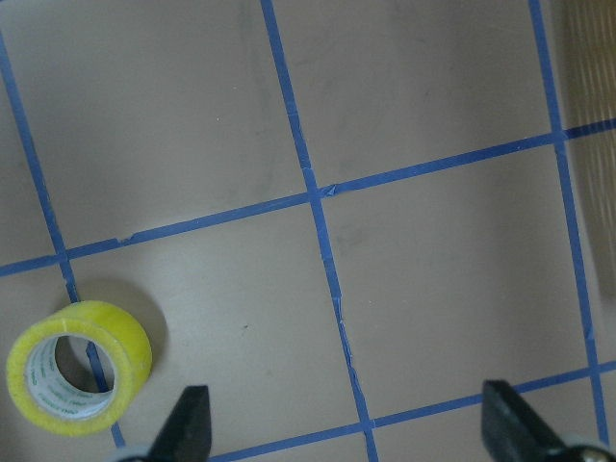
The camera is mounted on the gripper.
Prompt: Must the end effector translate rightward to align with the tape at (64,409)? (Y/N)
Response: N.

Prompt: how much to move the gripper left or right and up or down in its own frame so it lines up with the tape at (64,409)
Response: Left 0.238 meters, then down 0.134 meters.

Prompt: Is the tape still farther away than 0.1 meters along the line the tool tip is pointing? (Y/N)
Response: Y.

